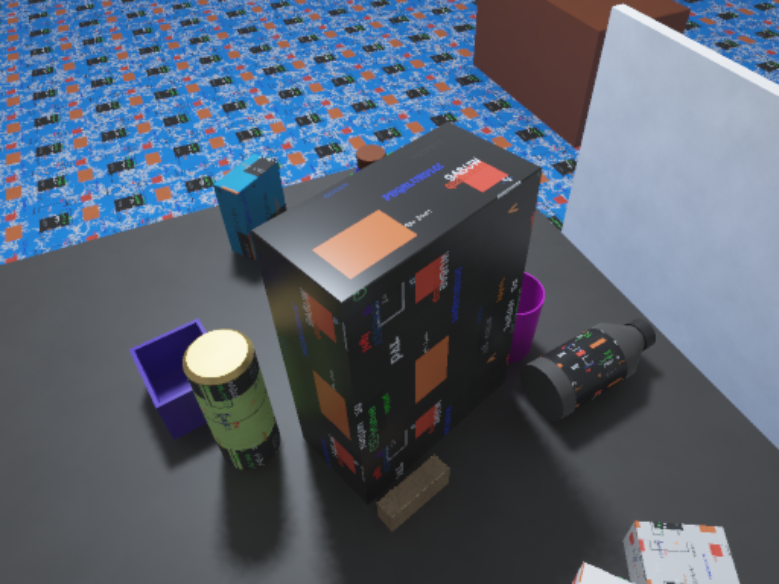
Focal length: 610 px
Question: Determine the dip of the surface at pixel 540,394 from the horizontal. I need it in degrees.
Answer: 90 deg

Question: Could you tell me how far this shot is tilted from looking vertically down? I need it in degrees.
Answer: 44 deg

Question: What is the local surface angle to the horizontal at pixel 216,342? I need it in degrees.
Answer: 0 deg

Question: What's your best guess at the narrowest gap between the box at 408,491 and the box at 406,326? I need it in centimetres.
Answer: 1.3 cm

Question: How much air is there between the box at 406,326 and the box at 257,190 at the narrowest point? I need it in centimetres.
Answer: 23.1 cm

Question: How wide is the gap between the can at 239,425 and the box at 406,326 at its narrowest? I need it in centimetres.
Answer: 2.0 cm

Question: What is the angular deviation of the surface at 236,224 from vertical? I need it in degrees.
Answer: 1 deg

